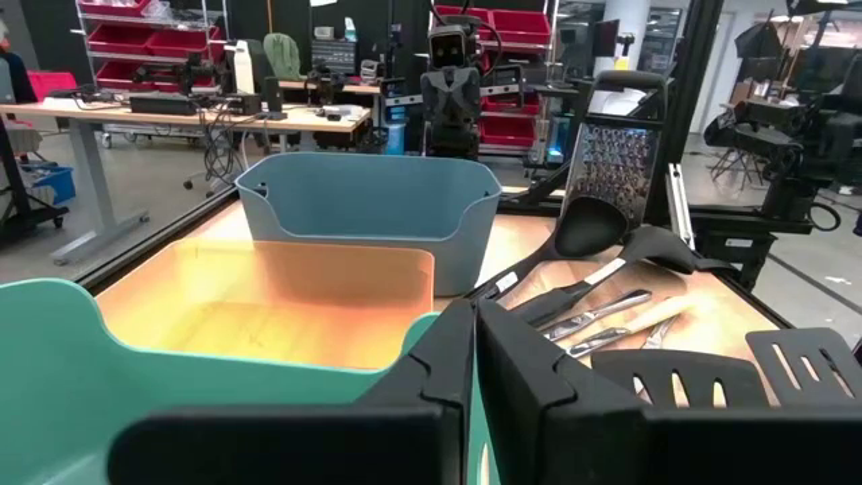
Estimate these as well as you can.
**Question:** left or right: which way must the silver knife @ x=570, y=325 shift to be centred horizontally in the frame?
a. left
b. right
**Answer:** a. left

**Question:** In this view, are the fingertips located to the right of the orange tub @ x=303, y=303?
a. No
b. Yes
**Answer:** b. Yes

